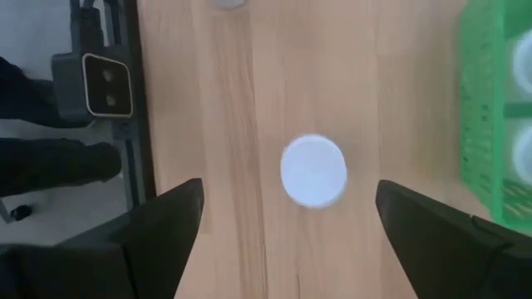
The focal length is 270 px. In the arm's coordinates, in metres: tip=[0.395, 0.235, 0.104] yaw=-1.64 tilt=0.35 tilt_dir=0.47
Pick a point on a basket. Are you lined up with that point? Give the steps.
Basket: pixel (495, 20)
Where the gripper would land: (298, 178)
Offset right in the picture ≈ 0.102 m
Offset up in the picture ≈ 0.085 m
Picture right, in the arm's axes = (cos(yaw), sin(yaw)) = (cos(-1.64), sin(-1.64)) = (-0.069, -0.998)
Picture up, in the arm's axes = (-sin(yaw), cos(yaw)) = (0.998, -0.069)
Move = offset right · picture right + offset up · picture up = 0.102 · (-0.069, -0.998) + 0.085 · (0.998, -0.069) = (0.078, -0.108) m
New position = tip + move = (0.395, 0.235) + (0.078, -0.108) = (0.473, 0.127) m
Distance to move = √(0.078² + (-0.108)²) = 0.133 m
Lined up (within 0.02 m)? 0.133 ≥ 0.02, so no
